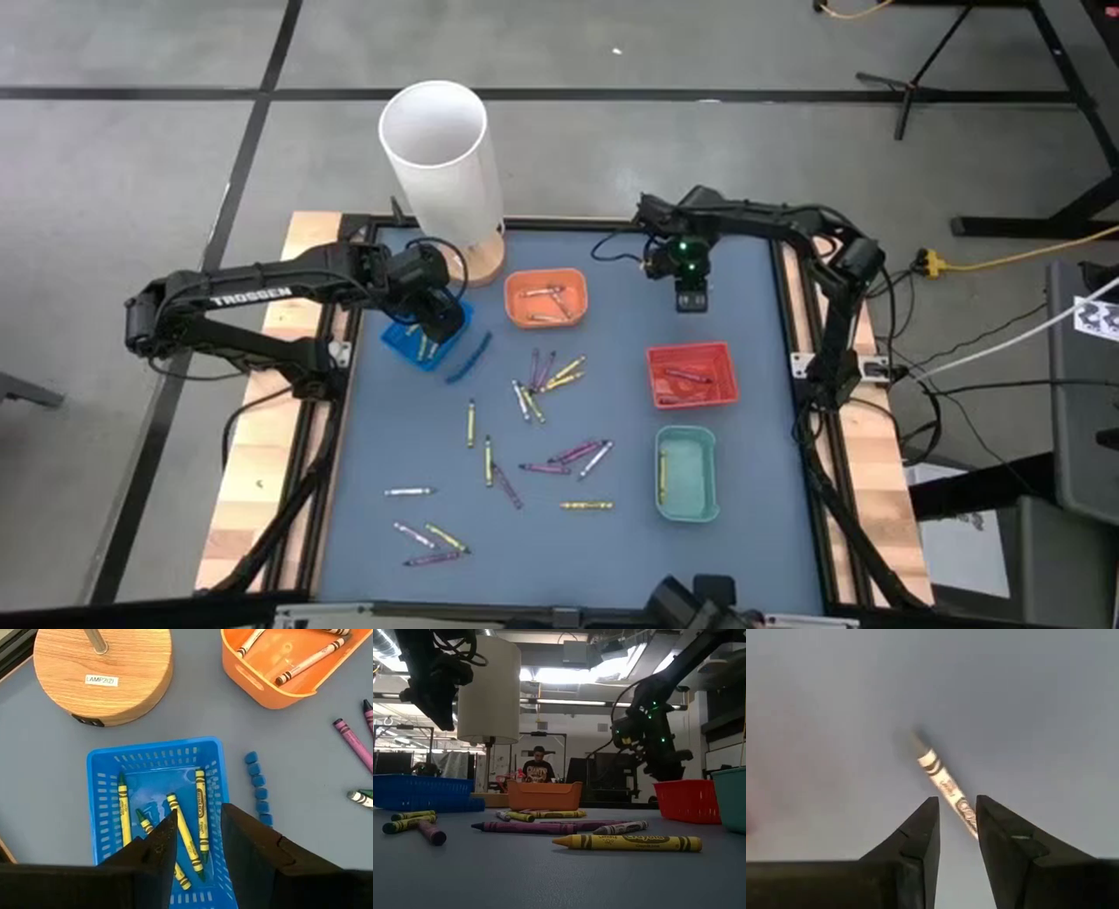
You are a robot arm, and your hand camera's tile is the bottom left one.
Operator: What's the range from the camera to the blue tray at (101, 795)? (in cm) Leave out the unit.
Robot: 21.4
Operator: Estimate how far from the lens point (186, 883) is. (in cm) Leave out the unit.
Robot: 23.9
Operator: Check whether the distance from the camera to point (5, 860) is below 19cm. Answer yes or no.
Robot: No
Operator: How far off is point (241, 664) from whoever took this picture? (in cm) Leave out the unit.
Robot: 22.2
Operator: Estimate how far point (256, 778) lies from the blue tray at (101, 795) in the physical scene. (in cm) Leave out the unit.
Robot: 14.9
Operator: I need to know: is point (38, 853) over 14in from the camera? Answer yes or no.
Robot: No
